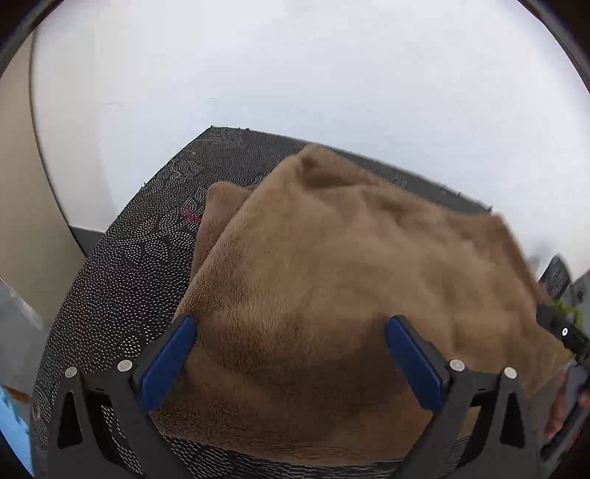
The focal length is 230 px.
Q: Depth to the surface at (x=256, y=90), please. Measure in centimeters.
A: Roughly 36 cm
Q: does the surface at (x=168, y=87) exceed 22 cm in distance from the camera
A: Yes
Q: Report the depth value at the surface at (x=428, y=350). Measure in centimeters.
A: Roughly 7 cm
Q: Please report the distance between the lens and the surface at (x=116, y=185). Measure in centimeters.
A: Roughly 52 cm
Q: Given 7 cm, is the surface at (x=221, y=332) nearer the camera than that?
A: No
